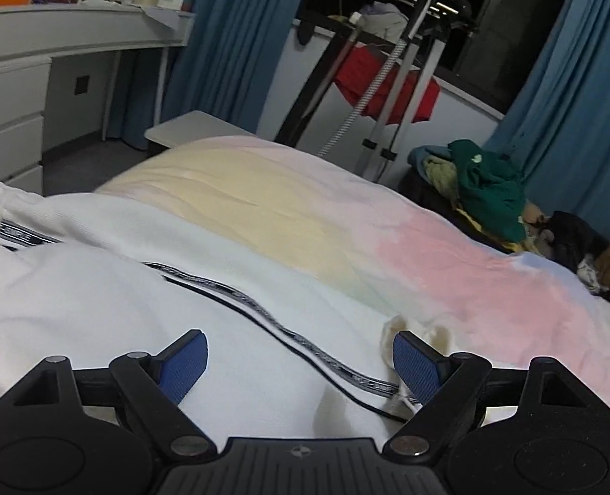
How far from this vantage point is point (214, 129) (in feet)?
4.330

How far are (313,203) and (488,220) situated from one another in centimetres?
102.1

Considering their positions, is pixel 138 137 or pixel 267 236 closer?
pixel 267 236

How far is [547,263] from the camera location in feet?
2.072

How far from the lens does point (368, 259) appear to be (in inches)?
18.04

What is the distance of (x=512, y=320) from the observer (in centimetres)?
49.1

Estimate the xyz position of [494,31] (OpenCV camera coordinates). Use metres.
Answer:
(0.957, -1.088, 1.494)

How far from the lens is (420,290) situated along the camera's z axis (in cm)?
46.4

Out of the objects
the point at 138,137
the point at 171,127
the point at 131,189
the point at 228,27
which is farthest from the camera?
the point at 138,137

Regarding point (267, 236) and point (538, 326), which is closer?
point (267, 236)

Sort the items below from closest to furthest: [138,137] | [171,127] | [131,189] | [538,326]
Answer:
1. [131,189]
2. [538,326]
3. [171,127]
4. [138,137]

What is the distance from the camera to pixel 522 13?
139.8cm

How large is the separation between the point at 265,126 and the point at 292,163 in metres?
1.415

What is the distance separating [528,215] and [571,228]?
239mm

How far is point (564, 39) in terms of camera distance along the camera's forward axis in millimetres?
1203

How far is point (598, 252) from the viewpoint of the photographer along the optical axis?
5.317ft

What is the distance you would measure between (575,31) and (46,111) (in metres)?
2.458

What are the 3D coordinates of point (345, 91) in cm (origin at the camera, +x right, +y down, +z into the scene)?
(15.3, -58.7, 132.9)

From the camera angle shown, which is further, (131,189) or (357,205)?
(357,205)

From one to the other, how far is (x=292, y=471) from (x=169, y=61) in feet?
6.599

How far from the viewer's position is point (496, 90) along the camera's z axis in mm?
1634

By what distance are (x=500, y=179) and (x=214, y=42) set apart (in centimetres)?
146.1

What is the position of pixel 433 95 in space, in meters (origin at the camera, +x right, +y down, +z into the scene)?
(0.494, -0.585, 1.310)
